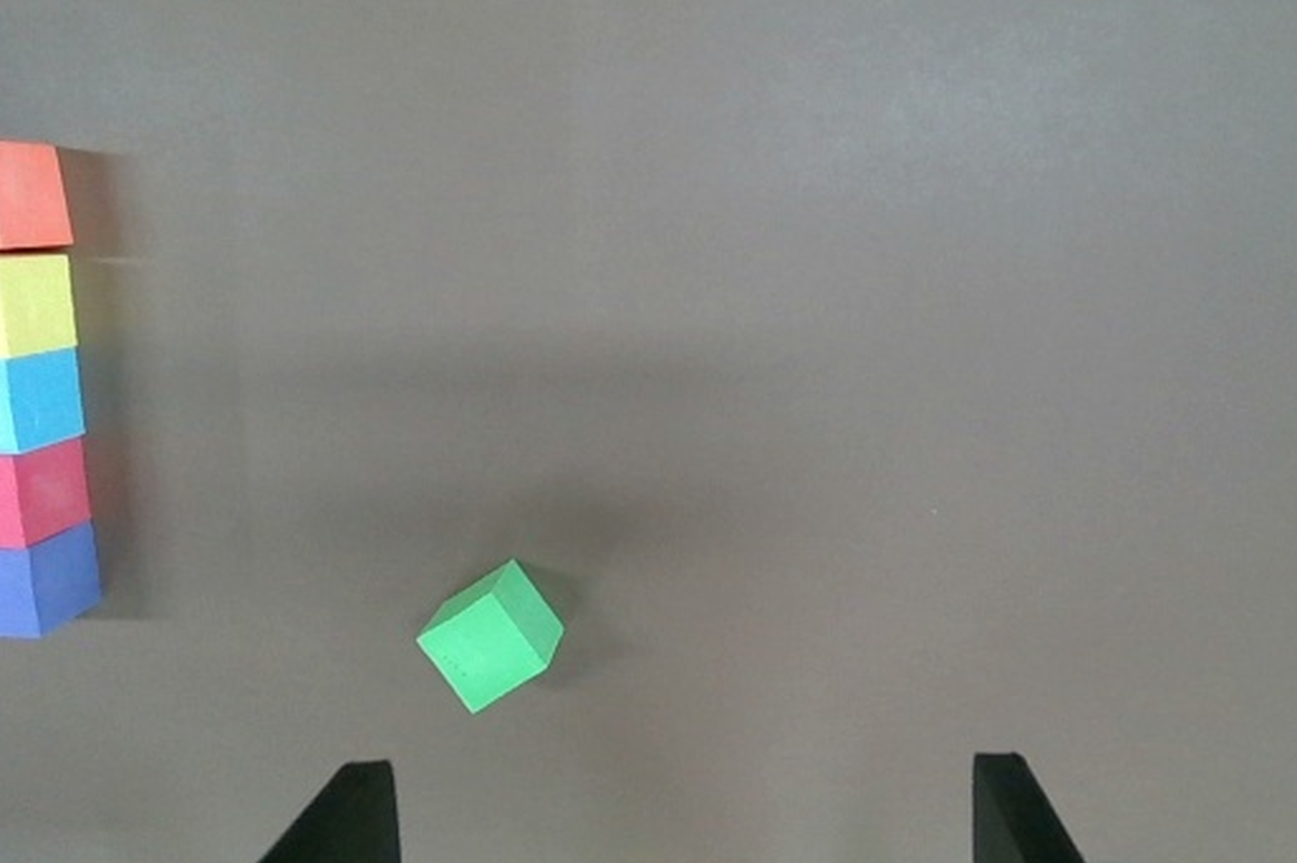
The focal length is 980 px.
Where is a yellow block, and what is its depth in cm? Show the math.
Pixel: (1, 301)
Endpoints: (7, 256), (7, 357)
Size in pixels = 357 - 256 = 101 px
True size ~ 6.0 cm
Distance from the camera = focal length * true size / size in pixels = 980 * 6.0 / 101 = 58.2 cm
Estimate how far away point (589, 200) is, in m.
0.61
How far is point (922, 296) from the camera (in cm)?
62.1
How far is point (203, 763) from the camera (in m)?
0.70
